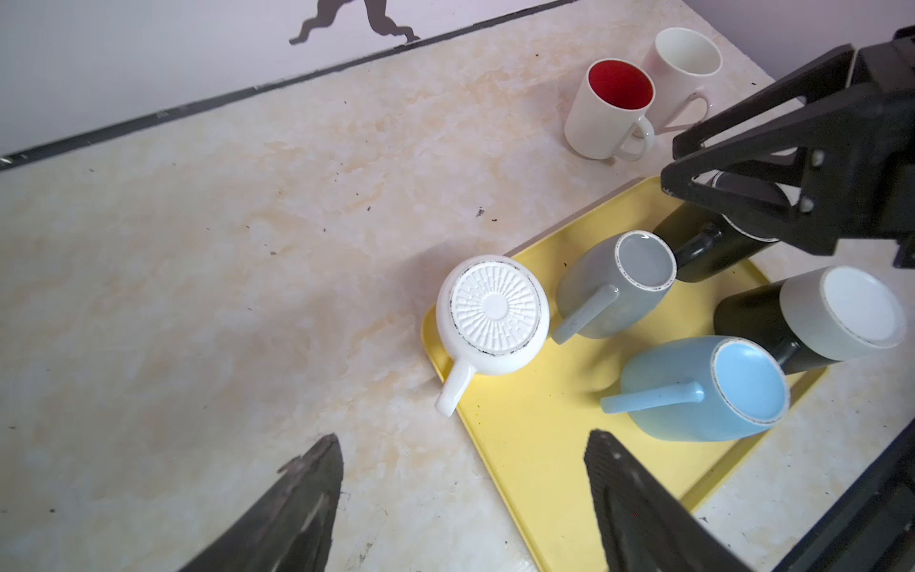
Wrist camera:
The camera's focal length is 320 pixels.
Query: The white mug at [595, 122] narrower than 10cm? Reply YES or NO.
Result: YES.
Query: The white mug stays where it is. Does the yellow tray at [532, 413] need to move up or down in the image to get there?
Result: up
